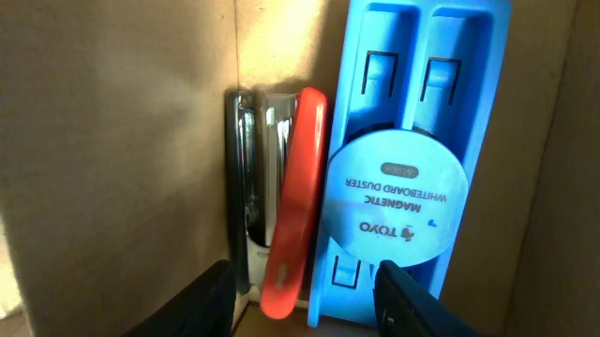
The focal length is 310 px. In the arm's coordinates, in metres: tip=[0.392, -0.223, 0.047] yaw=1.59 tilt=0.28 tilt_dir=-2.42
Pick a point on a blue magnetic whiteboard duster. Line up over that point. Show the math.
Blue magnetic whiteboard duster: at (410, 140)
Spot straight below the gripper: (313, 234)
Gap right in the image ≈ 0.033 m
Gap up in the image ≈ 0.041 m
Image right, in the arm's axes = (cos(yaw), sin(yaw)) = (cos(1.59), sin(1.59)) = (-0.019, 1.000)
Image up, in the arm's axes = (-sin(yaw), cos(yaw)) = (-1.000, -0.019)
Move = gap right × image right + gap up × image up = 0.033 × (-0.019, 1.000) + 0.041 × (-1.000, -0.019) = (-0.042, 0.032) m
Target = tip + move = (0.392, -0.223) + (-0.042, 0.032) = (0.350, -0.191) m
Distance to move = √((-0.042)² + 0.032²) = 0.053 m
Already lined up (within 0.02 m)? 0.053 ≥ 0.02, so no
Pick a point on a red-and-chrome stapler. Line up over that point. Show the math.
Red-and-chrome stapler: at (284, 211)
Spot straight below the gripper: (313, 234)
Gap right in the image ≈ -0.012 m
Gap up in the image ≈ 0.009 m
Image right, in the arm's axes = (cos(yaw), sin(yaw)) = (cos(1.59), sin(1.59)) = (-0.019, 1.000)
Image up, in the arm's axes = (-sin(yaw), cos(yaw)) = (-1.000, -0.019)
Move = gap right × image right + gap up × image up = -0.012 × (-0.019, 1.000) + 0.009 × (-1.000, -0.019) = (-0.009, -0.012) m
Target = tip + move = (0.392, -0.223) + (-0.009, -0.012) = (0.383, -0.235) m
Distance to move = √((-0.009)² + (-0.012)²) = 0.015 m
Already lined up (within 0.02 m)? 0.015 < 0.02, so yes
